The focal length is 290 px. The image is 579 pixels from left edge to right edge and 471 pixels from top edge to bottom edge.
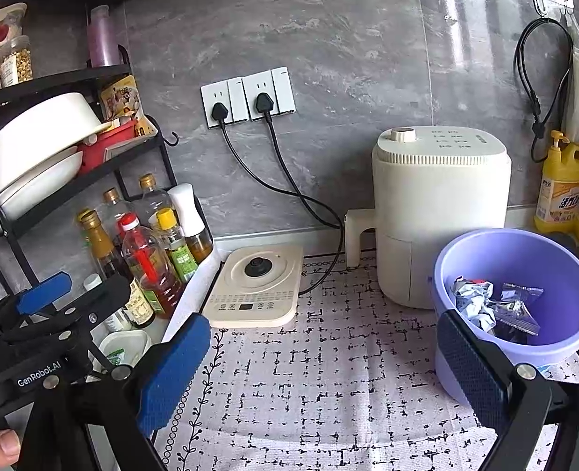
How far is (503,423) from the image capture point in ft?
0.163

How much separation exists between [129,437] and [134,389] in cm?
2.1

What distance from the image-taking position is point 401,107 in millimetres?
470

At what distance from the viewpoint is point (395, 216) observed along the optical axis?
363 mm

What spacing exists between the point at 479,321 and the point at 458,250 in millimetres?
91

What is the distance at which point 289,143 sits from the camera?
53.8 cm

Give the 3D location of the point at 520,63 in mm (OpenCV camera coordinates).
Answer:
(452, -351, 356)

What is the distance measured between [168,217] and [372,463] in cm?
52.0

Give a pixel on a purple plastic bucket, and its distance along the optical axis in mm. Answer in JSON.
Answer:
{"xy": [555, 344], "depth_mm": 144}

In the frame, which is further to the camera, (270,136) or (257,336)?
(270,136)

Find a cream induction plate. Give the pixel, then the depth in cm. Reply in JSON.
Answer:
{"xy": [254, 289], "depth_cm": 52.5}

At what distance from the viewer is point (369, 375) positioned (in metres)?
0.350

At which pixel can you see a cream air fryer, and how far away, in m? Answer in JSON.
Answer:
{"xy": [439, 214], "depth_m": 0.324}

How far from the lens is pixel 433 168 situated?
0.981ft

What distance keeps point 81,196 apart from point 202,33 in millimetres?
416

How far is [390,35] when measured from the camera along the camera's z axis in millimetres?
401

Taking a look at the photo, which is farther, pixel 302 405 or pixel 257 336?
pixel 257 336

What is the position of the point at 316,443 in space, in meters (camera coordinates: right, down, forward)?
(0.024, 0.251, 0.280)

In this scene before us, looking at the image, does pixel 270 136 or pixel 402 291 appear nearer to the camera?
pixel 402 291

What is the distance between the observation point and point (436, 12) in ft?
1.167
